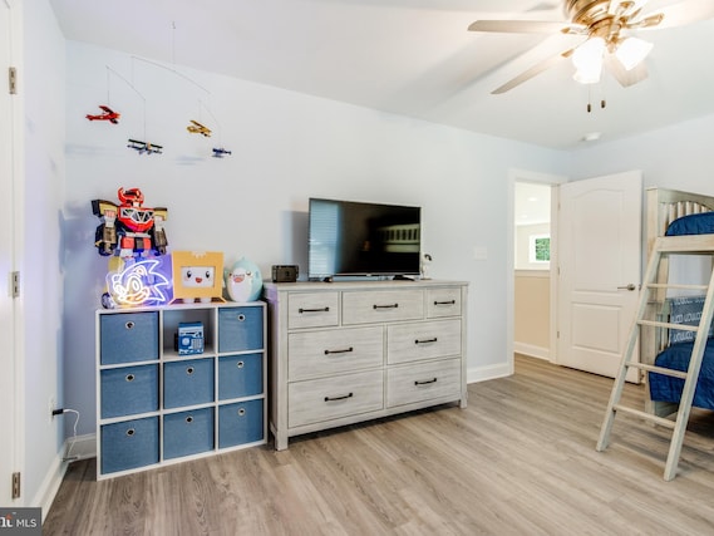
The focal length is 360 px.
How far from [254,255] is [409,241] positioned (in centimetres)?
124

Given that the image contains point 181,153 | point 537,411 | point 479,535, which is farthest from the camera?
point 537,411

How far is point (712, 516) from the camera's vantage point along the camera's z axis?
1.65 m

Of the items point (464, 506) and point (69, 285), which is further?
point (69, 285)

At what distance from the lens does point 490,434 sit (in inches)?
96.9

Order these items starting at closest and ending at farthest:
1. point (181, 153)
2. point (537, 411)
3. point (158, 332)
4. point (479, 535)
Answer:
point (479, 535) < point (158, 332) < point (181, 153) < point (537, 411)

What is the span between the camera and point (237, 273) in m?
2.29

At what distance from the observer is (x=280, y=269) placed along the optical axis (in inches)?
97.8

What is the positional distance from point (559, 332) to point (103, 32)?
15.6 feet

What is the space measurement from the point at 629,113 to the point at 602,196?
2.88 ft

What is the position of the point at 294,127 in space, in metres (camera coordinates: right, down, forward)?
(-0.48, -1.08, 2.77)

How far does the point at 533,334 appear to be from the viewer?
454 centimetres

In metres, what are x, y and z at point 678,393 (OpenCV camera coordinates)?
(2.14, 0.83, 2.41)

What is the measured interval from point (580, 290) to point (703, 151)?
162 centimetres

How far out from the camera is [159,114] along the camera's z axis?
2357mm

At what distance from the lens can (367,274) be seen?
279 centimetres

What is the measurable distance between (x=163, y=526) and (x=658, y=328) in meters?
3.27

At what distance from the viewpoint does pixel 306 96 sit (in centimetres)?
281

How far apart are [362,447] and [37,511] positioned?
1554 millimetres

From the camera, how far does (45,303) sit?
1762 mm

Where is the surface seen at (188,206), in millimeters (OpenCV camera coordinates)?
(-1128, -412, 2422)

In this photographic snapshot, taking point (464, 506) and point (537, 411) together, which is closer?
point (464, 506)

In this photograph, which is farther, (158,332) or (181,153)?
(181,153)
